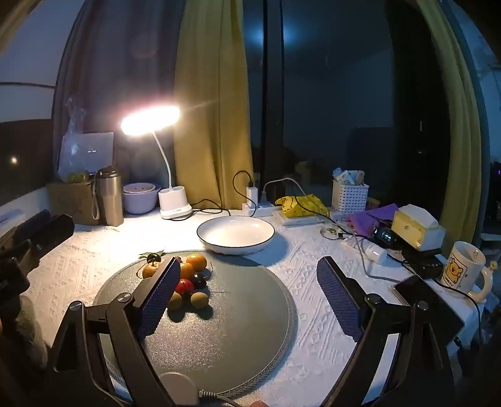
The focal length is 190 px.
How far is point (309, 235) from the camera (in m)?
0.470
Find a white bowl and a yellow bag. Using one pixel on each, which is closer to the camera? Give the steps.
White bowl: pixel (227, 235), depth ≈ 46.1 cm
Yellow bag: pixel (291, 209), depth ≈ 52.1 cm
Comparison: 46.1 < 52.1
Answer: white bowl
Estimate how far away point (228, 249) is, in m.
0.356
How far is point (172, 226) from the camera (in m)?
0.507
